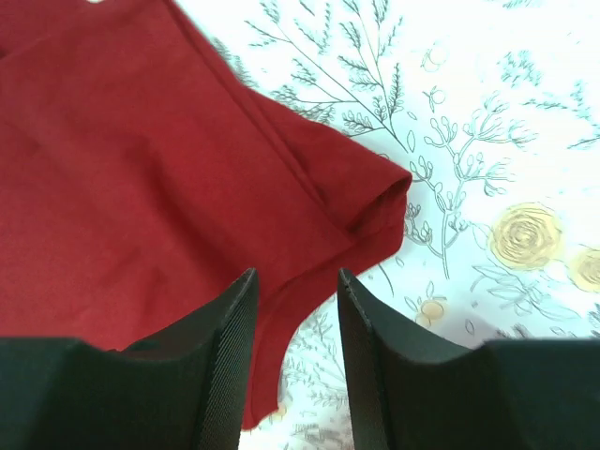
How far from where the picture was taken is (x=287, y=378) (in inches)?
10.02

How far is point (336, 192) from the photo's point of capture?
0.632ft

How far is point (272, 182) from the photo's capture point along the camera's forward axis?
0.671 feet

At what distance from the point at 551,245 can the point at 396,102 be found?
114 mm

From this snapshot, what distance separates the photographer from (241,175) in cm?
20.9

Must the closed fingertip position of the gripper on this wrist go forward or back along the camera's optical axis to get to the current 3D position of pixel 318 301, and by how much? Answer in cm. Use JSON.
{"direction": "forward", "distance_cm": 7.8}

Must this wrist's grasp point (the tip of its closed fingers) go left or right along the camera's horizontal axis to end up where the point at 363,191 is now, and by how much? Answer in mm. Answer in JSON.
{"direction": "right", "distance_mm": 33}

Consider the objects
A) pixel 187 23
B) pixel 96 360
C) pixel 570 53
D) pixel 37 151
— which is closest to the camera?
pixel 96 360

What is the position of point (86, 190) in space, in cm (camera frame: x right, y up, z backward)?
(-13.2, 2.4, -22.6)

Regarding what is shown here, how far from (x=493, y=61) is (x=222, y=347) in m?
0.187

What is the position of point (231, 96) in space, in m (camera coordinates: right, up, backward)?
(-0.038, 0.074, -0.203)

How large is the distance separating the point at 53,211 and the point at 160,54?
0.136 metres

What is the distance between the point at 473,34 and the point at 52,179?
0.271 meters

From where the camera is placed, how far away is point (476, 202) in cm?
20.0

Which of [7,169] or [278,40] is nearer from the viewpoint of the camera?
[278,40]

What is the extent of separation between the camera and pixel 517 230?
0.199 m

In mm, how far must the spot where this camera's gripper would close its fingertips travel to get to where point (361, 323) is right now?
62

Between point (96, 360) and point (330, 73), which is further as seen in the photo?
point (330, 73)

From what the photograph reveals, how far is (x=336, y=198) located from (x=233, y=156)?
63mm

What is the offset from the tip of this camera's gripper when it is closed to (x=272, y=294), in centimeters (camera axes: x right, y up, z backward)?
(-1.5, -2.0, -7.3)

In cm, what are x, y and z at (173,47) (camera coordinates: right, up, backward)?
(-7.1, 10.2, -20.5)

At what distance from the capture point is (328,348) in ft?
0.792

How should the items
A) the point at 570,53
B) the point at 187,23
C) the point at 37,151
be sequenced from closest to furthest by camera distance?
1. the point at 570,53
2. the point at 187,23
3. the point at 37,151

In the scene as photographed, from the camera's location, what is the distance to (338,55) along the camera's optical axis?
195mm

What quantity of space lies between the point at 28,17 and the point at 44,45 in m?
0.018

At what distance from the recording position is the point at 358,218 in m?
0.196

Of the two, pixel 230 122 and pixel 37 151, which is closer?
pixel 230 122
